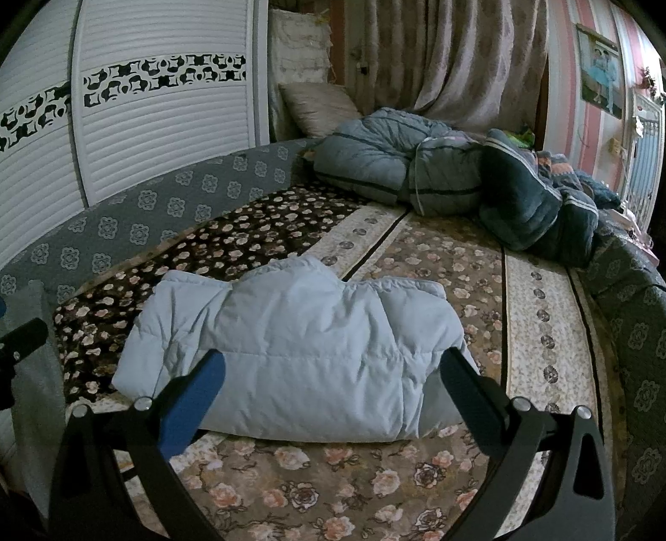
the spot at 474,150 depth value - 87.5 cm
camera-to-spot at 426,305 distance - 34.3 cm
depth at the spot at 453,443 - 31.5 cm
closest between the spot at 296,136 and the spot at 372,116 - The spot at 372,116
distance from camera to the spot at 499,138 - 78.3 cm
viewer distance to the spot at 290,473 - 27.9 cm
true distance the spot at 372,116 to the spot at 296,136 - 73.8 cm
